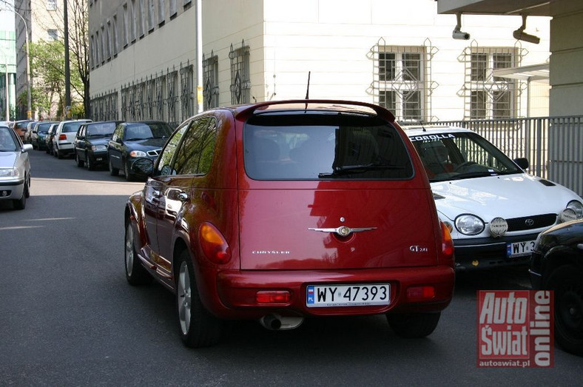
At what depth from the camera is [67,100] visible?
49.9 m

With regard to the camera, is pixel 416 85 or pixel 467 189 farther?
pixel 416 85

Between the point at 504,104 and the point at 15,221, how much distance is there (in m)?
15.5

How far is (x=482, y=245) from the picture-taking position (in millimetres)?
7227

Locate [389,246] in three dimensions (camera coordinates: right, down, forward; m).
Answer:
(0.62, 0.33, 5.22)

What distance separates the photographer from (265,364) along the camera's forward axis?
5.29 metres

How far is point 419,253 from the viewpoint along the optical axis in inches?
208

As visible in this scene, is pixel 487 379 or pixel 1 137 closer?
pixel 487 379

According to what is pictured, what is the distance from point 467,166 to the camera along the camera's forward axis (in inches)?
348

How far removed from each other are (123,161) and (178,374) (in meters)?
18.8

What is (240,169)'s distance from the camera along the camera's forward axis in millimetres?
5250

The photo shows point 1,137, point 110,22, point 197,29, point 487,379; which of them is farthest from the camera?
point 110,22

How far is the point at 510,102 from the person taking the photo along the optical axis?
24.2 m

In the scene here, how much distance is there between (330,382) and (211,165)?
163cm

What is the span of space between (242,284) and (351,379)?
0.87 m

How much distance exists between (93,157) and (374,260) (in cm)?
2410

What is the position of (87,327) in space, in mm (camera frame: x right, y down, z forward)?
(-1567, 1029, 6332)

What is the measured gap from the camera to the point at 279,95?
22484 mm

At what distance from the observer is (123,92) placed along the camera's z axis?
4862 centimetres

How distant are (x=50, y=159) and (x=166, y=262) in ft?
108

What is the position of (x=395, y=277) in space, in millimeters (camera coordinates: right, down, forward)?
(649, 527, 5145)

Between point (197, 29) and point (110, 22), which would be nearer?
point (197, 29)

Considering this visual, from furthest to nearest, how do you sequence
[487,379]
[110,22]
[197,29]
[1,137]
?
[110,22] > [197,29] > [1,137] > [487,379]
